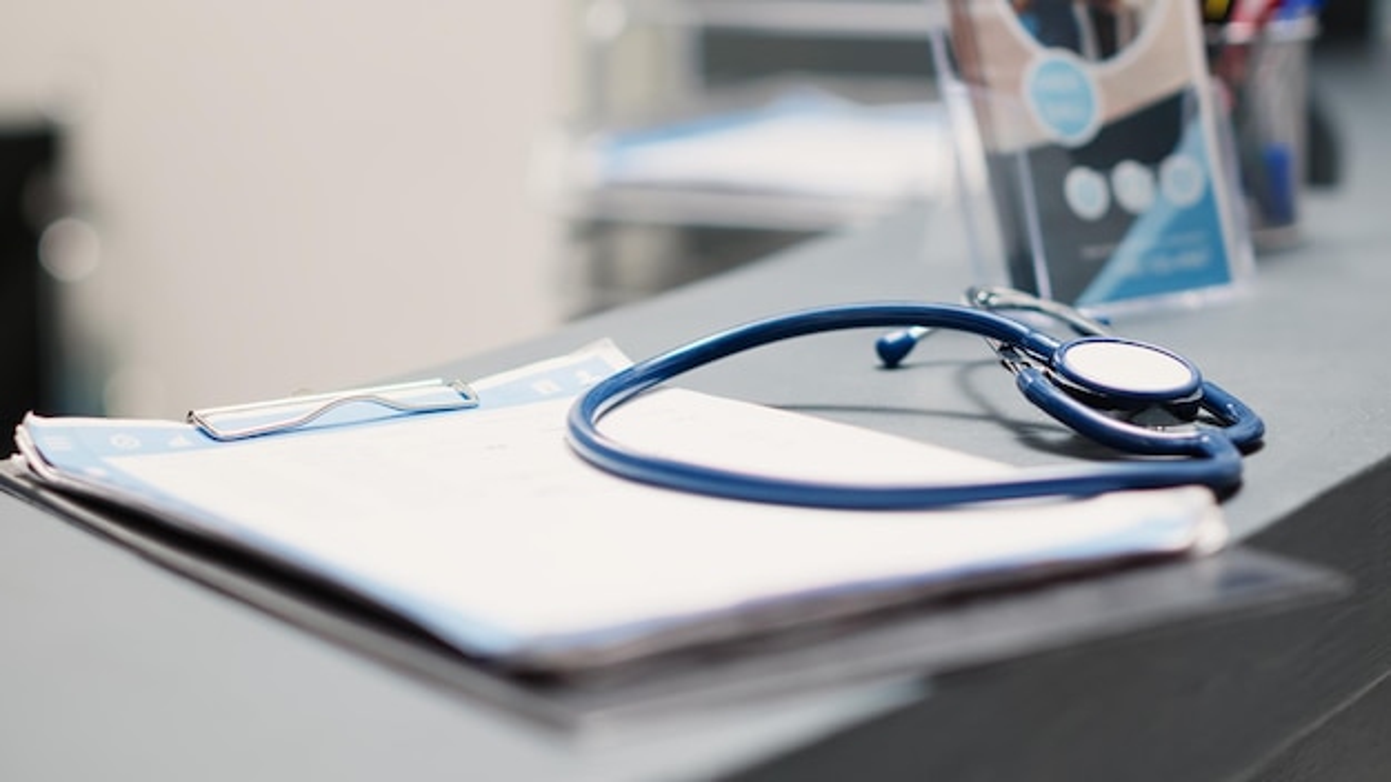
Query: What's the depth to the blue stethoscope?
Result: 911 millimeters
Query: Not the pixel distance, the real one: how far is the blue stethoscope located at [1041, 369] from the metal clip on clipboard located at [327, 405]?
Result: 231 millimeters
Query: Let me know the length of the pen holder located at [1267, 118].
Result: 102 millimeters
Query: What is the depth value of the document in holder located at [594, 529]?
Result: 769 millimeters
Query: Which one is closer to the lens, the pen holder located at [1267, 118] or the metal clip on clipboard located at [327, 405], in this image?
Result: the metal clip on clipboard
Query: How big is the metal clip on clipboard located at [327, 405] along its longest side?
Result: 92 millimeters
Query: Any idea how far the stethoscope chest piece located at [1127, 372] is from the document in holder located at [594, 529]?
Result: 210 millimeters
